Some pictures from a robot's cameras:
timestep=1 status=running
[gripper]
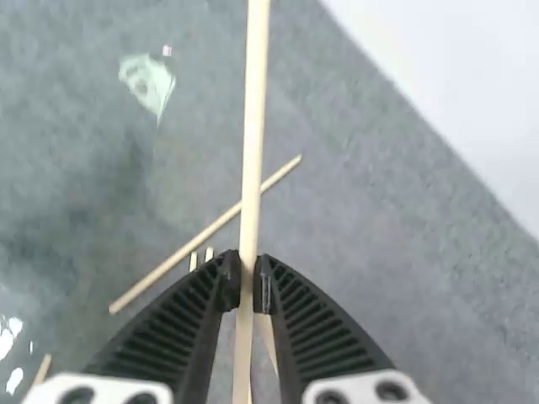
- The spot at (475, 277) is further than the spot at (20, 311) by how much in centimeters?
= 9.9
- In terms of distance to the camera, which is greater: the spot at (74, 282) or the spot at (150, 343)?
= spot at (74, 282)
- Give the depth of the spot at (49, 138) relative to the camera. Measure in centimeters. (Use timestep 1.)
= 29.8
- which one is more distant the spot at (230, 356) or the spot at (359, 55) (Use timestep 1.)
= spot at (359, 55)
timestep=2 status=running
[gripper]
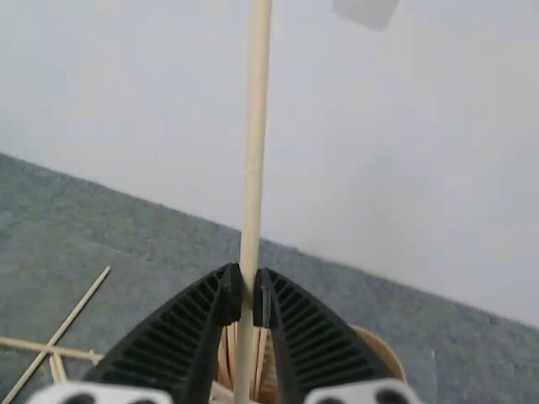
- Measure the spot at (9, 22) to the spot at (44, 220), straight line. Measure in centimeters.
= 25.3
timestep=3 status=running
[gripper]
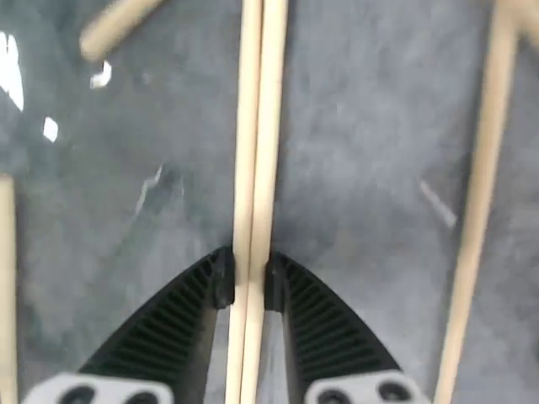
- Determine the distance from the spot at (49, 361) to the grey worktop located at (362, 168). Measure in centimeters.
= 12.9
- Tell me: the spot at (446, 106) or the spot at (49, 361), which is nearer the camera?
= spot at (446, 106)
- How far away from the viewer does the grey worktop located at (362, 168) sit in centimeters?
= 10.7
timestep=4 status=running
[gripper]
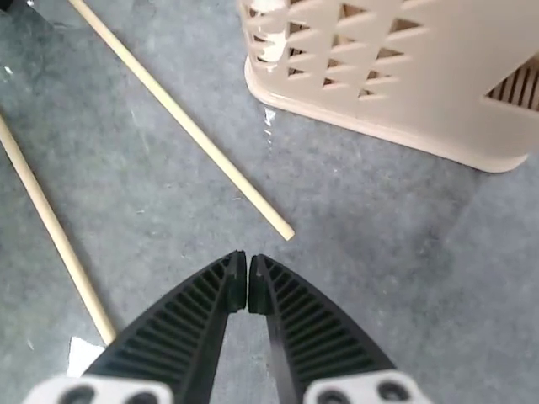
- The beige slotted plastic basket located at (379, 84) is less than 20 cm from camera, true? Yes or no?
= yes
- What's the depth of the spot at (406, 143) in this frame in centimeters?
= 18.8
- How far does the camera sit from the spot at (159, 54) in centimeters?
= 20.2
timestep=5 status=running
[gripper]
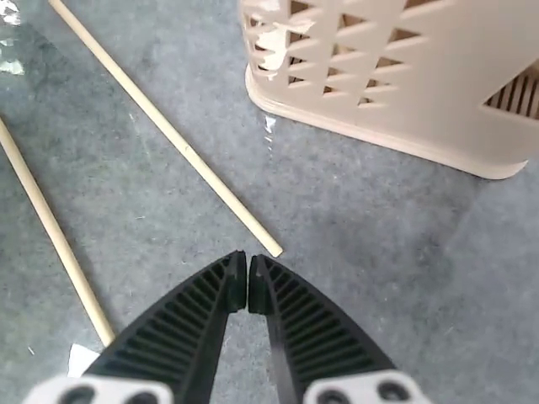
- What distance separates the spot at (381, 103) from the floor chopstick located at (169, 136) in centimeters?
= 10.6
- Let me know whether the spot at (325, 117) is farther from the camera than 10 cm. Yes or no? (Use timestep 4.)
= yes
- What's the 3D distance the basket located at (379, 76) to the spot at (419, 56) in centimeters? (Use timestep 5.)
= 2.0
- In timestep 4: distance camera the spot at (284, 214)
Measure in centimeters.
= 18.9
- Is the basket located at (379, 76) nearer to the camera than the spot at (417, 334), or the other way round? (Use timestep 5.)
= basket located at (379, 76)
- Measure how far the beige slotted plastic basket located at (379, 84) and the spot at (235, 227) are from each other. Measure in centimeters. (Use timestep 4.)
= 9.3
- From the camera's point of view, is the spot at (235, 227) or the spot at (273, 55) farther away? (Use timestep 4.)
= spot at (235, 227)
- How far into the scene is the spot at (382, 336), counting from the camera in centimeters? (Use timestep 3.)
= 13.4
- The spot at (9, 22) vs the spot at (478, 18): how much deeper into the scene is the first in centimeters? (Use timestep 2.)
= 10.1
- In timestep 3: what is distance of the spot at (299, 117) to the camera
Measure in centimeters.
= 10.1
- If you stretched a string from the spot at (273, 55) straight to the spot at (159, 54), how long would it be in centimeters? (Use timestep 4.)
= 8.1
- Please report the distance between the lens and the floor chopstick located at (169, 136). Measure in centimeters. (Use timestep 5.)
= 19.6
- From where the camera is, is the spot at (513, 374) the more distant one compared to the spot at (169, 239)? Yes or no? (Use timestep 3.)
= yes
